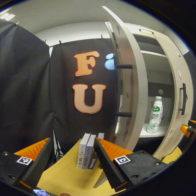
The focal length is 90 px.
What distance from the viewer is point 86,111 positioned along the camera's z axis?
78.1 centimetres

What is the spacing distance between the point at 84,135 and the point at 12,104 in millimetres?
524

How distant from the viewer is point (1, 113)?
0.268 m

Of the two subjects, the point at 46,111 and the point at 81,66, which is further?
the point at 81,66

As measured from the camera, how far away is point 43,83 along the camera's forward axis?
65.3cm

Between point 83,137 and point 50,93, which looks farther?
point 50,93

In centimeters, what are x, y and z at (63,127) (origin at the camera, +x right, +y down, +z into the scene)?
(-33.6, 35.1, 78.9)

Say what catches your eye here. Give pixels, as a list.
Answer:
- white shelf (151, 133)
- wooden bench (65, 176)
- cabinet (146, 30)
- bottle (155, 114)

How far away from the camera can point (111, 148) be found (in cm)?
10.8

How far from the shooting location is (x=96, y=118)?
0.771 meters

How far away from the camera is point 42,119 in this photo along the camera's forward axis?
61.9cm

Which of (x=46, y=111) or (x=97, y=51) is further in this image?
(x=97, y=51)

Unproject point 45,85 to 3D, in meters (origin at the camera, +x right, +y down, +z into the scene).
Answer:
(-0.468, -0.130, 0.670)

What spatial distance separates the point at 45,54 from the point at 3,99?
68.3 cm

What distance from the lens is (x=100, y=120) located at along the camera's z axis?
2.511 ft

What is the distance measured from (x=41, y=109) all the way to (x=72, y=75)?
46.4cm

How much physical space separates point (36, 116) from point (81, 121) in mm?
429

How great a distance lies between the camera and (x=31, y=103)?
0.528 m
